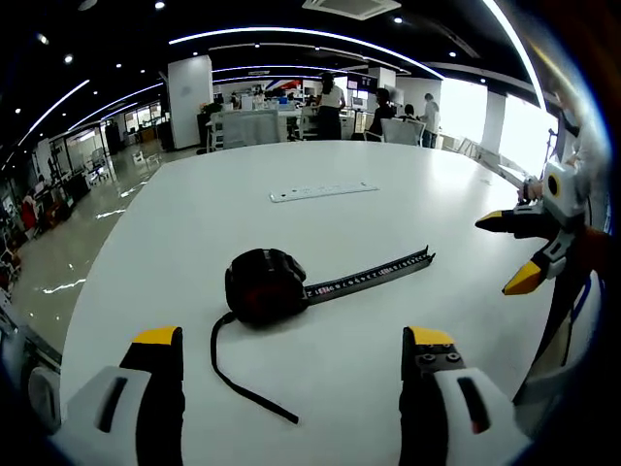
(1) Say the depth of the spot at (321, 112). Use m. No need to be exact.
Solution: 2.70 metres.
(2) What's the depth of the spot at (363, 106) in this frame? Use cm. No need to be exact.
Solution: Looks like 318 centimetres.
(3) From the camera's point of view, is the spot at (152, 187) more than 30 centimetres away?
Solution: Yes
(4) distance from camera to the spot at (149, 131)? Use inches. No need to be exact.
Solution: Somewhere near 166 inches.
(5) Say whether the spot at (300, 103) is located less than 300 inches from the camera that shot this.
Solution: Yes
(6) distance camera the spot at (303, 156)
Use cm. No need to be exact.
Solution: Maybe 76 centimetres.
